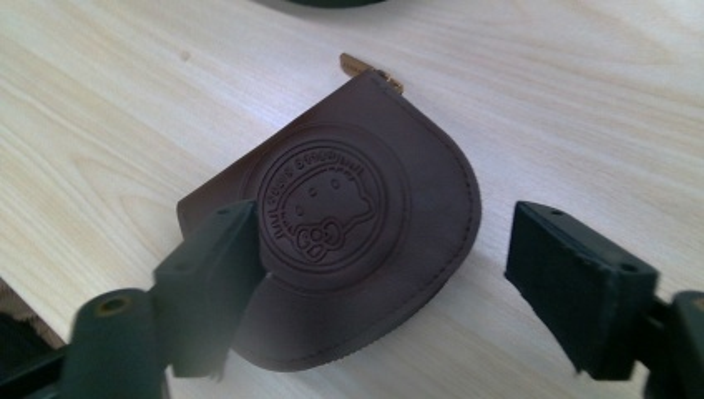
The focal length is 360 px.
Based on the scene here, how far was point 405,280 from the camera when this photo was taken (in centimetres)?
12.0

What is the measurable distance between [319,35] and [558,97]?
0.367ft

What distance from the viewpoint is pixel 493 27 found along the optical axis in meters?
0.159

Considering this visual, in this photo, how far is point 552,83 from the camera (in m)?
0.149

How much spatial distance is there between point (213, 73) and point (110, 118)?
0.064 meters

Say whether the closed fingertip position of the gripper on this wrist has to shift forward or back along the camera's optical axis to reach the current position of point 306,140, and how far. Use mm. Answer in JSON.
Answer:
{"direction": "forward", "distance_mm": 25}

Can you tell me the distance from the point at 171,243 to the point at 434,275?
0.124 m

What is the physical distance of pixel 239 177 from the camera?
14.1 centimetres

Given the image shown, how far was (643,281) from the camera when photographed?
63mm

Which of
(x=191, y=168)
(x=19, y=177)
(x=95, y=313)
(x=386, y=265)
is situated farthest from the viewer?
(x=19, y=177)

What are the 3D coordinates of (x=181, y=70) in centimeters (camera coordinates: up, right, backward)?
(6.8, -9.0, -19.2)

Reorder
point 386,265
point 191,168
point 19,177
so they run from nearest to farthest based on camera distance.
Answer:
point 386,265 < point 191,168 < point 19,177

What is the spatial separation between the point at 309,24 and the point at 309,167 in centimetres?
8.8

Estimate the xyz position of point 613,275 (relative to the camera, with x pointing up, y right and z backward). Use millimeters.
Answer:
(-13, 46, -63)

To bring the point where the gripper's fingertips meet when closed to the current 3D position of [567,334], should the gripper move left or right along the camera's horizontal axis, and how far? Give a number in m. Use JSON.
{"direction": "right", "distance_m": 0.037}

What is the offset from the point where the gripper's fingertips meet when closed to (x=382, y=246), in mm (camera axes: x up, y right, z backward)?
(-10, 2, -12)

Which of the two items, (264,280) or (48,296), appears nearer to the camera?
(264,280)

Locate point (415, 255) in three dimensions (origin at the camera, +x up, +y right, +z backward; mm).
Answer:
(-19, 22, -121)

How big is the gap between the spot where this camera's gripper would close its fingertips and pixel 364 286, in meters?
0.026

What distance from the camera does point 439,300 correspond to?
142mm

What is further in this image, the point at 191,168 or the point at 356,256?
the point at 191,168

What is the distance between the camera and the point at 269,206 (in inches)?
5.29

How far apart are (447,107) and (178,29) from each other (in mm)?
153

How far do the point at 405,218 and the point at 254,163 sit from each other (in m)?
0.062

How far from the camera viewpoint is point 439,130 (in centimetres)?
13.0

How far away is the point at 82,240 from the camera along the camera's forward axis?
0.183m
